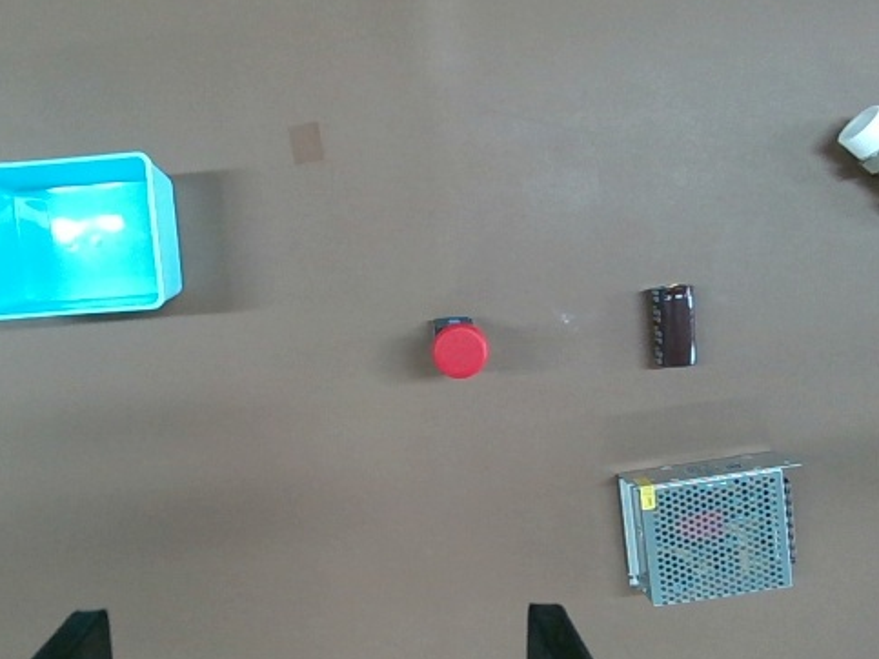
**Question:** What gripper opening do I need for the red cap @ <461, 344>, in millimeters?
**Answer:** Approximately 38 mm.

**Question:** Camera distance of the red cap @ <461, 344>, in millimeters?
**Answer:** Close to 492 mm.

